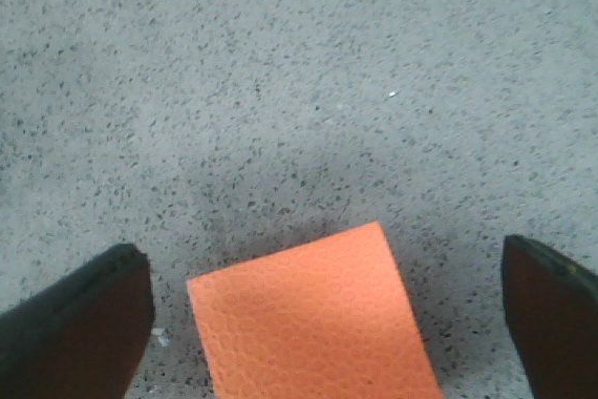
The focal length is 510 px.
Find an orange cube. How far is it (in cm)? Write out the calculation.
Position in the image: (314, 345)
Edges: (214, 385), (416, 323)
Size in the image = sqrt((416 - 214)^2 + (385 - 323)^2) = 211 px
Real size: about 5.7 cm
Distance from the camera = focal length * real size / size in the image = 510 * 5.7 / 211 = 13.8 cm
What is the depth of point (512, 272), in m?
0.104
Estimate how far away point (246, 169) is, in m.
0.225
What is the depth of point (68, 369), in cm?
7.6
